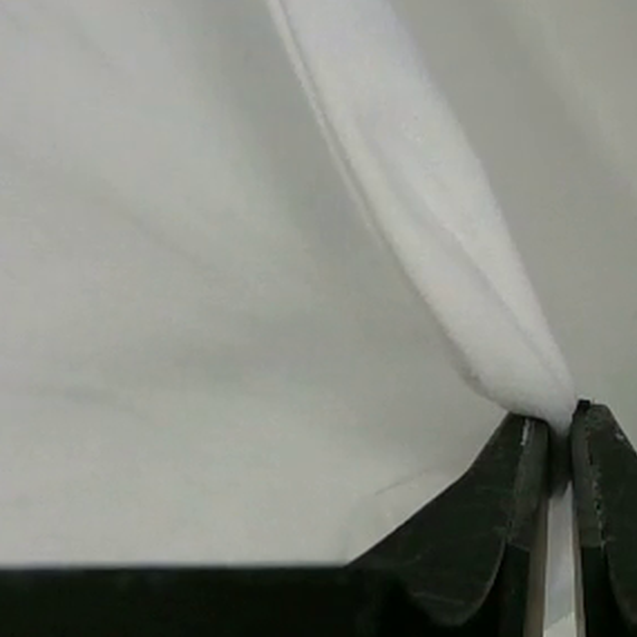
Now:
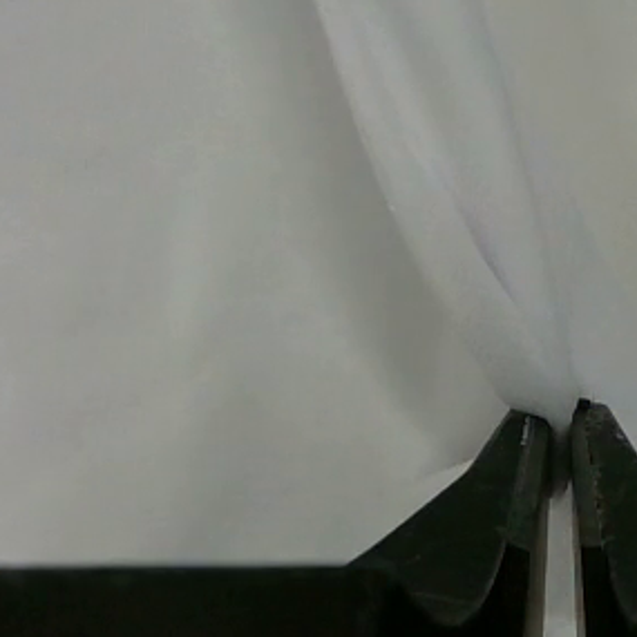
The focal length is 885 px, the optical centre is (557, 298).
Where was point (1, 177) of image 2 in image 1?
[177, 219]
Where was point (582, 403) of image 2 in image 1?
on the gripper
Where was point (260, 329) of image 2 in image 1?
[318, 301]
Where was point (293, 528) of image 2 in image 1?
[341, 419]
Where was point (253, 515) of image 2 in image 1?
[317, 411]
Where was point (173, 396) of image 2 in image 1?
[270, 340]
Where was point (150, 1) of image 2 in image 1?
[254, 124]
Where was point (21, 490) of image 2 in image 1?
[187, 395]
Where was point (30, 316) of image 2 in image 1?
[192, 295]
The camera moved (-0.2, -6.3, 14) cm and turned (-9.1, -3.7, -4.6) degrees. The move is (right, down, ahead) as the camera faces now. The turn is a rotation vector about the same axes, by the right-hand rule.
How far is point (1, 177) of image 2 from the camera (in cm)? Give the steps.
In image 1: (177, 219)
Lens distortion: too large to triangulate
Estimated depth ~ 16.6 cm
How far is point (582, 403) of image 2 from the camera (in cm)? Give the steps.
In image 1: it moves with the camera, so can't triangulate
Estimated depth ~ 14.3 cm
